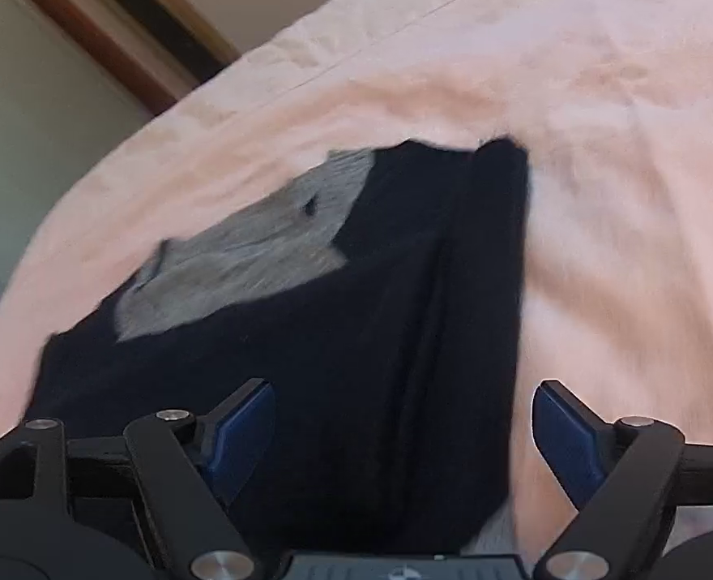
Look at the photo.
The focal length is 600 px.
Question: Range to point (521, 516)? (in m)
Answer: 0.163 metres

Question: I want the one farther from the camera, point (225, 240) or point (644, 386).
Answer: point (225, 240)

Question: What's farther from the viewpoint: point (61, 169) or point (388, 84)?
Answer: point (61, 169)

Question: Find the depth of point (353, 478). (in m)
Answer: 0.194 metres

